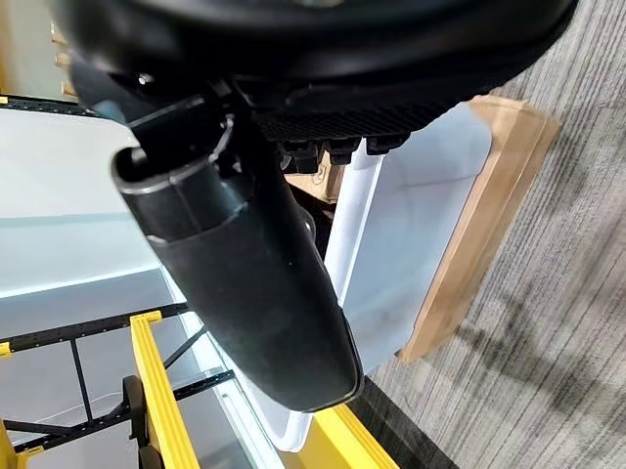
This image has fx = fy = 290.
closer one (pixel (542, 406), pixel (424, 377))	pixel (542, 406)
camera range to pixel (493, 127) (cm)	44.6
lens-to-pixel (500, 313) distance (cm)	62.4
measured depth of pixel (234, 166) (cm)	6.0
